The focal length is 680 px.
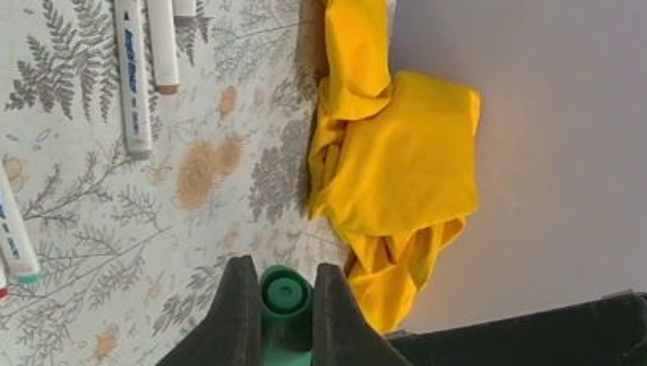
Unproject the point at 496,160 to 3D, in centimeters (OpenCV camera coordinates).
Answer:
(19.7, -2.6, 78.5)

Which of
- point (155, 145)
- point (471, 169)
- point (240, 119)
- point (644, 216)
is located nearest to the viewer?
point (155, 145)

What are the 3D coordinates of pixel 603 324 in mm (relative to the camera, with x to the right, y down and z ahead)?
(75, 38, 184)

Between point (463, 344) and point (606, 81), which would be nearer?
point (463, 344)

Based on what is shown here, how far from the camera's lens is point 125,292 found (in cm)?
39.2

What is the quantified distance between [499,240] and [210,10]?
0.51m

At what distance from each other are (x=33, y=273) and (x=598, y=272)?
638mm

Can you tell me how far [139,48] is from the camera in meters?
0.34

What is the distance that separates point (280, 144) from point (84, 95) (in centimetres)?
23.3

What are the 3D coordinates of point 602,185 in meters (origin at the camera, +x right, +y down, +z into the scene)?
(0.302, 0.002, 0.743)

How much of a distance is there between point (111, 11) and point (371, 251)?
0.45 meters

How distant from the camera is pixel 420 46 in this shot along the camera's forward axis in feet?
2.59

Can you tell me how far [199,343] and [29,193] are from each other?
0.24 meters

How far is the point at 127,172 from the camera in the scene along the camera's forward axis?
0.37 metres

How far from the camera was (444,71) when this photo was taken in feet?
2.58

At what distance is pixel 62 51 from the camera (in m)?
0.31

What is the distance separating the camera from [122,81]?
345mm

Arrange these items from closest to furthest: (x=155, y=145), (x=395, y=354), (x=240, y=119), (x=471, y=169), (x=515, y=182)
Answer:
(x=395, y=354) < (x=155, y=145) < (x=240, y=119) < (x=471, y=169) < (x=515, y=182)

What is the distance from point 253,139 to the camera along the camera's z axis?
50.1cm

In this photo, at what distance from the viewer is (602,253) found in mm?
759

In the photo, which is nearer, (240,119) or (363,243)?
(240,119)

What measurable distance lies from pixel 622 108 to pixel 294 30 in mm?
389

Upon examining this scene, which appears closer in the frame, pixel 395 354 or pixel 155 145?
pixel 395 354
